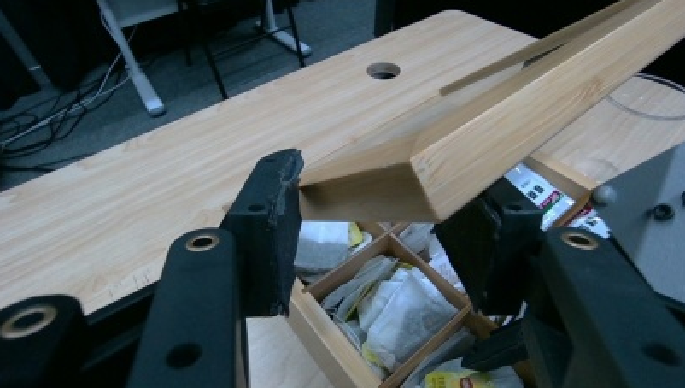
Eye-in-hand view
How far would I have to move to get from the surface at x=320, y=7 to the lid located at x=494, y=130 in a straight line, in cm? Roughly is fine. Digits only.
264

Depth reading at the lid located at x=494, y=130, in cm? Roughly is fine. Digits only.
8

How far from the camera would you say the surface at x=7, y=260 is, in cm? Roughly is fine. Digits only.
34

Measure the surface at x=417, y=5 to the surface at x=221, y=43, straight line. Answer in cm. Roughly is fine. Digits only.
139

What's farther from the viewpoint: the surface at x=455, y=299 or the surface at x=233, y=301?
surface at x=455, y=299

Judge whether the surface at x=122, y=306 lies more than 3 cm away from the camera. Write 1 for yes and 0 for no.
1

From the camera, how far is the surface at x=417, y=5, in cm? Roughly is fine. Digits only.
111

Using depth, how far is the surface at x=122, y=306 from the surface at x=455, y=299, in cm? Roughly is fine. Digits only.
19

